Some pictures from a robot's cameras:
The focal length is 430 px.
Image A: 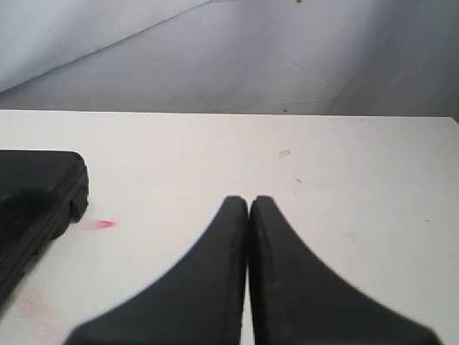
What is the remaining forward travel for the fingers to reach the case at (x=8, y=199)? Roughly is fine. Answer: 256 millimeters or so.
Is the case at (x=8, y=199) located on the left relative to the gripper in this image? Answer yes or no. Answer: Yes.
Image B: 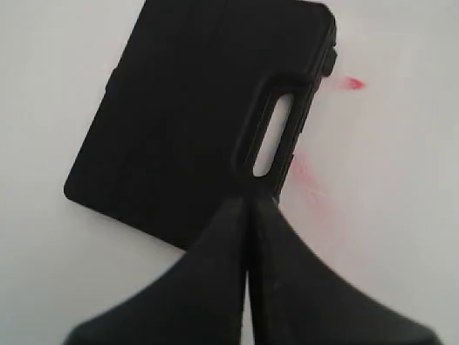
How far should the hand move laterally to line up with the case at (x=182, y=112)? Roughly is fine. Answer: Around 59 millimeters to the left.
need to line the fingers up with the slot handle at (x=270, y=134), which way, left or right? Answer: Right, no doubt.
